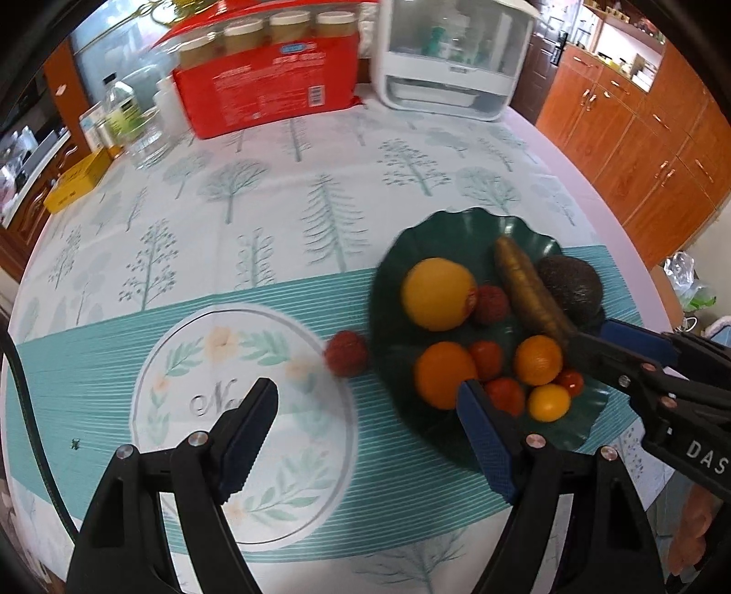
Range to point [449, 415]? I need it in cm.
18.3 cm
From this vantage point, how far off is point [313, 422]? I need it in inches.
7.5 in
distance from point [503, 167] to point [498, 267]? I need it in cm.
22.3 cm
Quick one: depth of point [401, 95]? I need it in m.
0.388 m
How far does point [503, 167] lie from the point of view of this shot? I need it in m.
0.345 m
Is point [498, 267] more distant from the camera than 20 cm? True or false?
true
